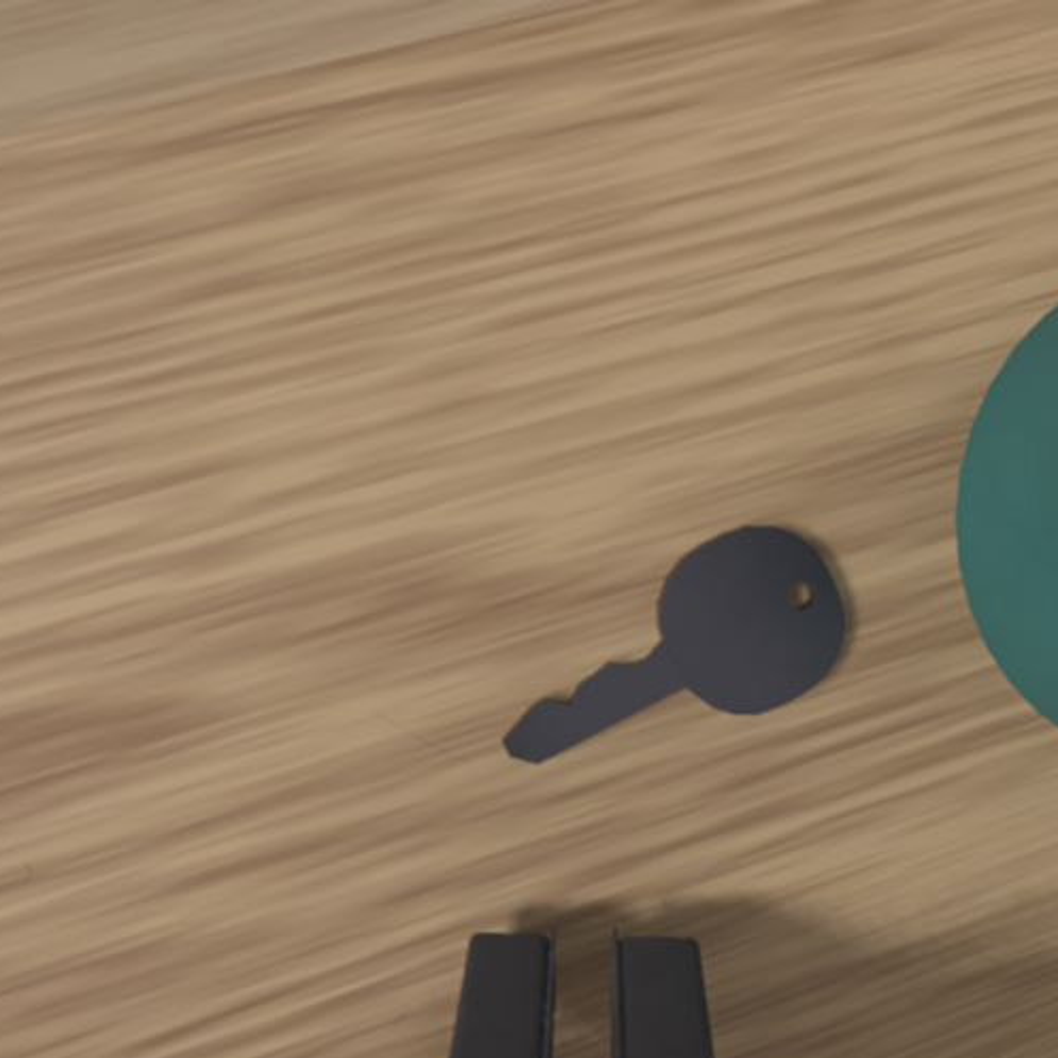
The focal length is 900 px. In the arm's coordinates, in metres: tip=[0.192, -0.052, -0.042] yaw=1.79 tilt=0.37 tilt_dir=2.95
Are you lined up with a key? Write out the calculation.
Key: at (709, 641)
Where the gripper would land: (578, 944)
Gap right in the image ≈ 0.017 m
Gap up in the image ≈ 0.044 m
Image right, in the arm's axes = (cos(yaw), sin(yaw)) = (cos(1.79), sin(1.79)) = (-0.217, 0.976)
Image up, in the arm's axes = (-sin(yaw), cos(yaw)) = (-0.976, -0.217)
Move = gap right × image right + gap up × image up = 0.017 × (-0.217, 0.976) + 0.044 × (-0.976, -0.217) = (-0.047, 0.007) m
Target = tip + move = (0.192, -0.052) + (-0.047, 0.007) = (0.145, -0.045) m
Distance to move = √((-0.047)² + 0.007²) = 0.048 m
Lined up (within 0.02 m)? 0.048 ≥ 0.02, so no
